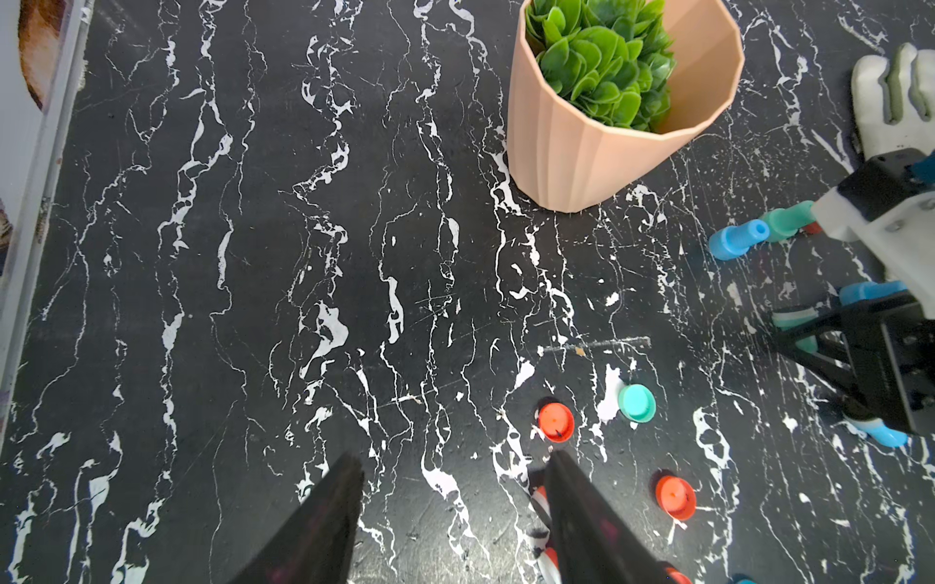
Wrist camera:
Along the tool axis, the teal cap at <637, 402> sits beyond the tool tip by 5.0 in.
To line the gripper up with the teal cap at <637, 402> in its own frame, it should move 5.5 in right and 4.1 in down.
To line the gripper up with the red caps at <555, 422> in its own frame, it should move 3.0 in right and 4.5 in down.
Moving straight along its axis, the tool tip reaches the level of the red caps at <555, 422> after 4.6 in.
